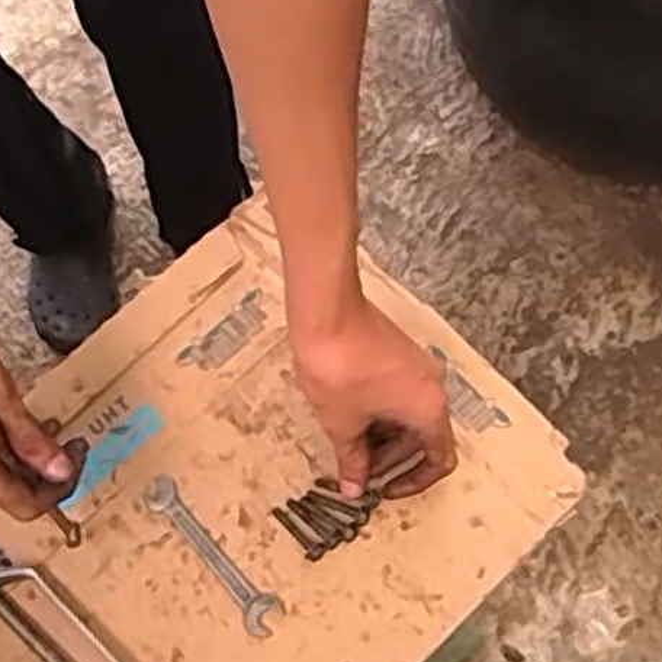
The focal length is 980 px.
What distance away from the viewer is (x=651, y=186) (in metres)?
1.118

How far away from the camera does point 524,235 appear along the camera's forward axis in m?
1.134

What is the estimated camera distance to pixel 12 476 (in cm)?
49.5

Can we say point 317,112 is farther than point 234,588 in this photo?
No

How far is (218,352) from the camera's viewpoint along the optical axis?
2.041 feet

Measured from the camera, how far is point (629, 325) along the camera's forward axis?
1.092m

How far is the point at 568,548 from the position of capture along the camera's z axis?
1022 mm

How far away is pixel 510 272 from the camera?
1120 mm

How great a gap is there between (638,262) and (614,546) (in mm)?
322

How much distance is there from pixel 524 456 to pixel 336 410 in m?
0.138

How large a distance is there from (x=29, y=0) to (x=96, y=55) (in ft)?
0.366

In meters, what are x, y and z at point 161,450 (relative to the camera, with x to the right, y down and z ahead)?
(-0.105, 0.075, 0.605)

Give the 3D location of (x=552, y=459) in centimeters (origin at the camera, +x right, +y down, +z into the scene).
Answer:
(13.5, 7.9, 58.9)

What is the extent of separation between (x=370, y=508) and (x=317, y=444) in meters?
0.054

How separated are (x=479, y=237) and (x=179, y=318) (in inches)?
22.85

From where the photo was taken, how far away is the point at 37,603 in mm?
576

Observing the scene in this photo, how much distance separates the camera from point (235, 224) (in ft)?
2.141

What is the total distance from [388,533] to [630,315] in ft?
2.015

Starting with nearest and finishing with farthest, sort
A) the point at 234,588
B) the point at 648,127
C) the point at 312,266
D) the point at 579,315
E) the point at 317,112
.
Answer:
the point at 317,112 → the point at 312,266 → the point at 234,588 → the point at 648,127 → the point at 579,315

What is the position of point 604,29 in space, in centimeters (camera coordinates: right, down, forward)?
(23.0, -25.1, 84.1)

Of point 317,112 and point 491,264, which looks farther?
point 491,264

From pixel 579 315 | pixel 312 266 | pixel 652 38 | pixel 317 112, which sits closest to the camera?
pixel 317 112
